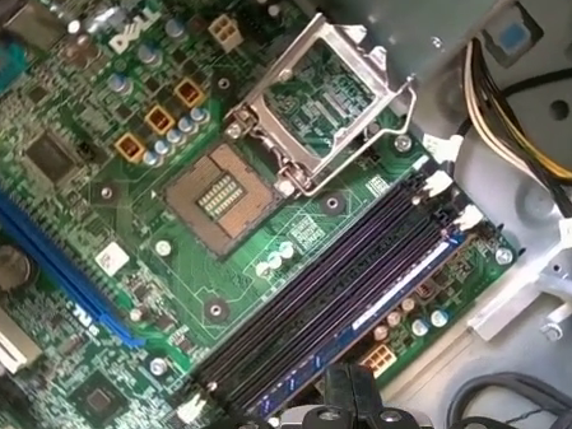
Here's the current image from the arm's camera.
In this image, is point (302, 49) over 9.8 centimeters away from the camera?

yep

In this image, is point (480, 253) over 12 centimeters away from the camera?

yep

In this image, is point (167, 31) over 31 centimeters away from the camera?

nope

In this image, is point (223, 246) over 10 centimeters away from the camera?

yep

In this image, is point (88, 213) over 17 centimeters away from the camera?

yep

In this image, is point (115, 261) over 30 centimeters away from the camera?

nope

